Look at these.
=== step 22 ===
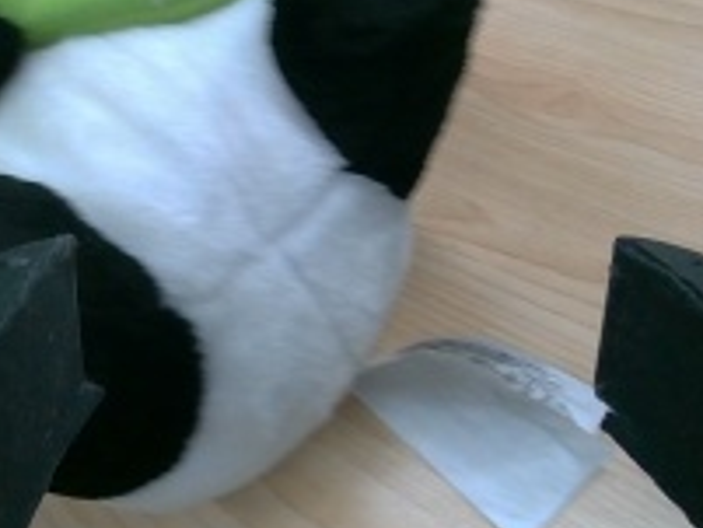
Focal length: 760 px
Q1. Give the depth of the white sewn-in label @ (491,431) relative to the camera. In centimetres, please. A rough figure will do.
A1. 22cm.

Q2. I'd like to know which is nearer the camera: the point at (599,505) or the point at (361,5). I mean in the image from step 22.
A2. The point at (361,5).

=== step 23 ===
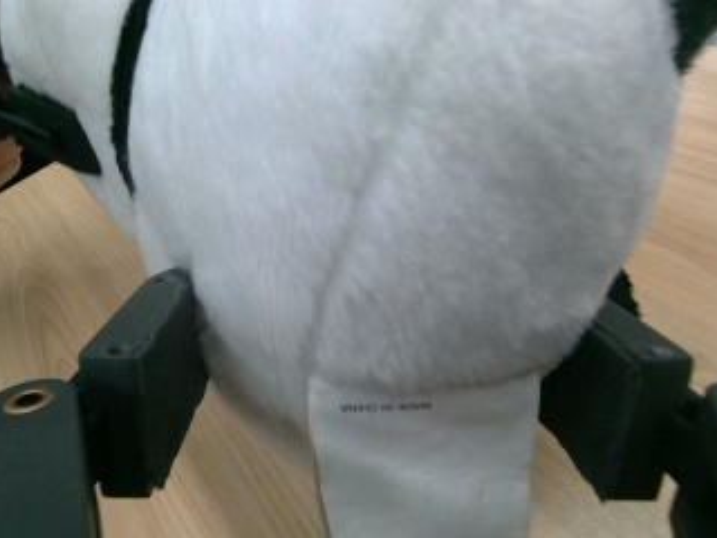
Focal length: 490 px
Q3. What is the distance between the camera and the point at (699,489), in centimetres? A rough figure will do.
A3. 7cm.

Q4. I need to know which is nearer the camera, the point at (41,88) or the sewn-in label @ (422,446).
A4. The sewn-in label @ (422,446).

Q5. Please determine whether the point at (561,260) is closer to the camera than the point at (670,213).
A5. Yes.

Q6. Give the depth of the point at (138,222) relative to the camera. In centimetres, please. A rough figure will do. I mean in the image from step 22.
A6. 15cm.

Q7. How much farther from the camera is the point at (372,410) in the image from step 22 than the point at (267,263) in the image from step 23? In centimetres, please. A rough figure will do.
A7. 14cm.

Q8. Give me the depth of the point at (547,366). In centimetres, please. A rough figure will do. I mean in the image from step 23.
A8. 8cm.

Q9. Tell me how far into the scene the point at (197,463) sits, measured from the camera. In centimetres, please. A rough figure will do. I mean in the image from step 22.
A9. 17cm.

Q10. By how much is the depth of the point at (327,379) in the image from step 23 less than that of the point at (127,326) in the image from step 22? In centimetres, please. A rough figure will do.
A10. 6cm.

